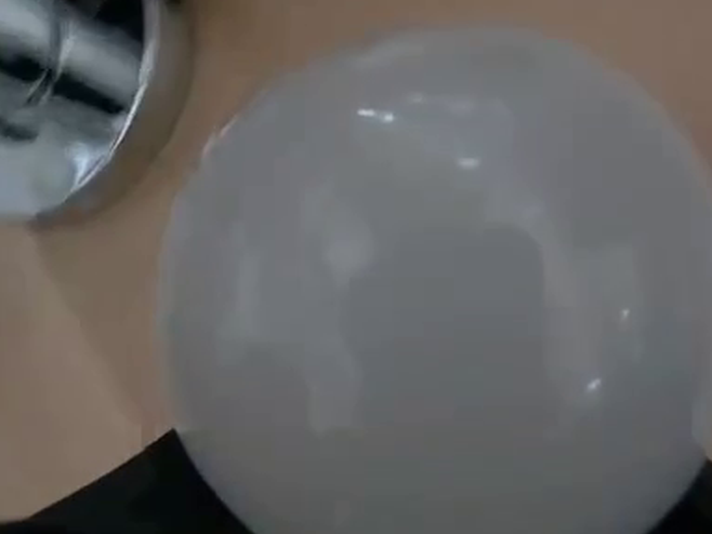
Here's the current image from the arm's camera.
Euclidean distance to the white frosted lightbulb at (458, 302) from fingertips: 52mm
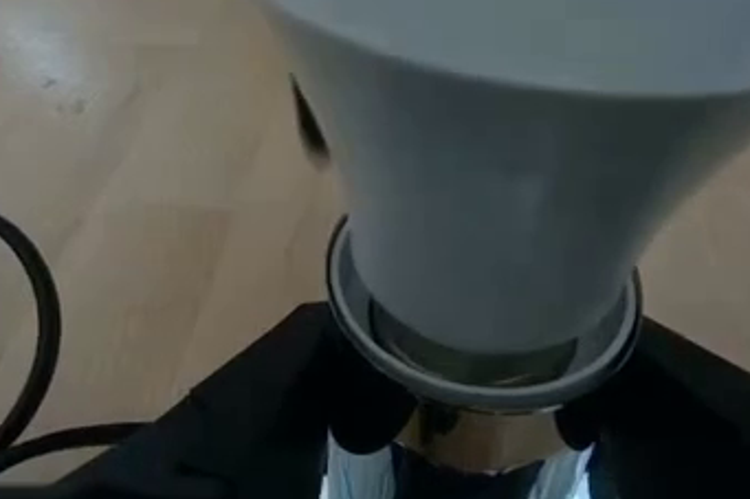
Euclidean distance to the chrome stem at (445, 493) from fingertips: 23mm
